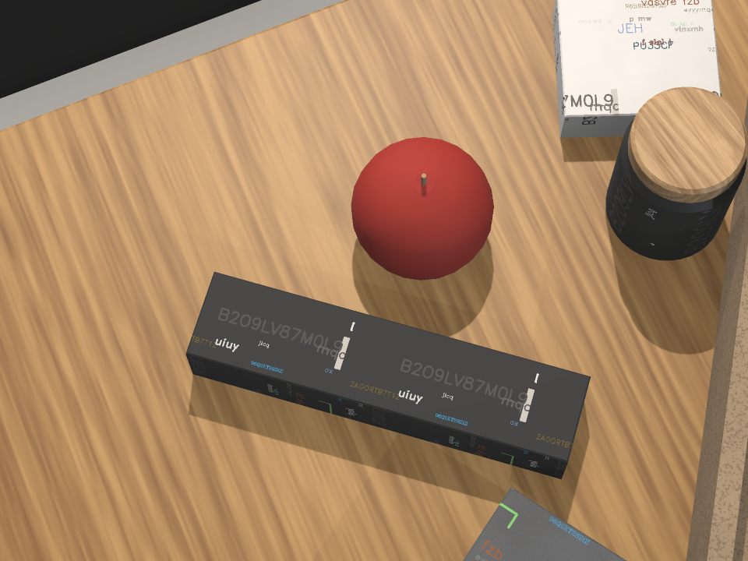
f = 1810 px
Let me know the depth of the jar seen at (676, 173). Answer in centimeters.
approximately 88.8 centimetres
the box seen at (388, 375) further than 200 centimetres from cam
no
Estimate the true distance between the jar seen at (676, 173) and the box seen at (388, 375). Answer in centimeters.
approximately 17.5 centimetres
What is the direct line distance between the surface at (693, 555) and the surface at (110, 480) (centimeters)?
approximately 29.9 centimetres
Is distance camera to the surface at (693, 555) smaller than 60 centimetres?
no
